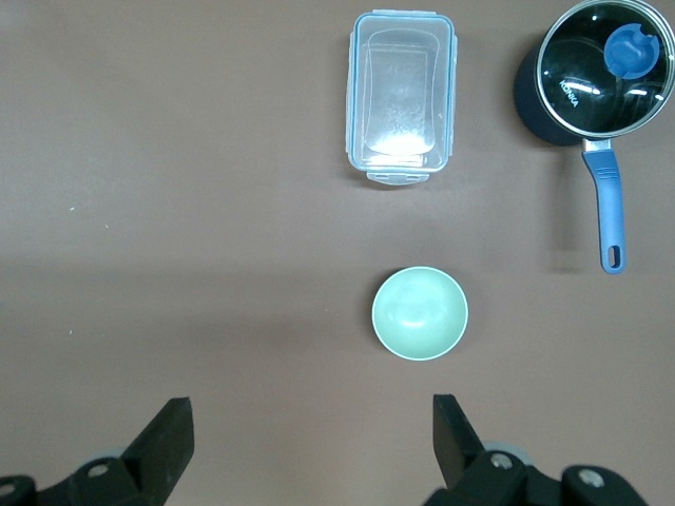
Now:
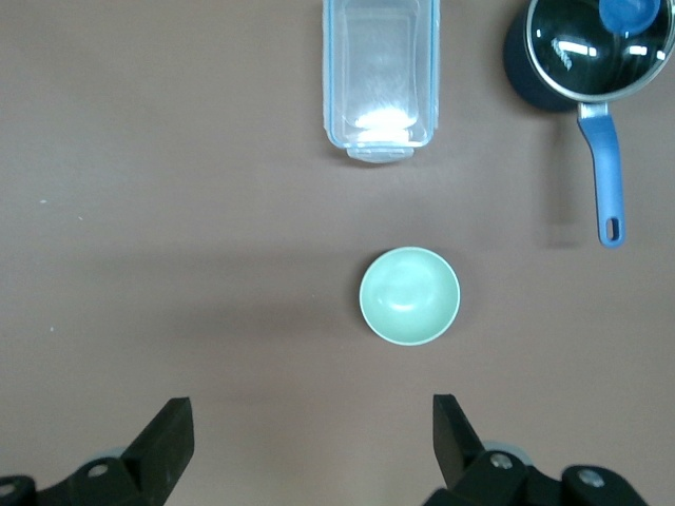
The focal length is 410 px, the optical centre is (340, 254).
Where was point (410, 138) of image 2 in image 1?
[425, 164]
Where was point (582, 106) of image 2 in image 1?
[587, 142]
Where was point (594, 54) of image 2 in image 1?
[598, 94]
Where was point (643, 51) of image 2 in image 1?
[644, 93]
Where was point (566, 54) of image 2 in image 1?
[573, 92]
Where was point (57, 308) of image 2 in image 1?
[77, 312]
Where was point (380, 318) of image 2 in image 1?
[390, 334]
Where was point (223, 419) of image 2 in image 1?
[232, 427]
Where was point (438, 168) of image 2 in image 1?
[450, 192]
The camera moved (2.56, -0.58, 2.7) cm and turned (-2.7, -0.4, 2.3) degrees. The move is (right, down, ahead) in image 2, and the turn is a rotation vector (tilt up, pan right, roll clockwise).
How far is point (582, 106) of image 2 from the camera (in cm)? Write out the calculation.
Same point in image 1: (587, 142)
Lens distortion: small
With the camera's turn undone = (587, 142) rotated by (2.7, 0.4, -2.3) degrees = (589, 110)
Shift in x = 589 − 582 = 7 px, too small to triangulate
Depth by eye ≈ 50.5 cm
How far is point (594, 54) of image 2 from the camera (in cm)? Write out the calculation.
Same point in image 1: (598, 94)
Lens distortion: small
With the camera's turn undone = (598, 94) rotated by (2.7, 0.4, -2.3) degrees = (600, 60)
Shift in x = 600 − 594 = 6 px, too small to triangulate
Depth by eye ≈ 49.8 cm
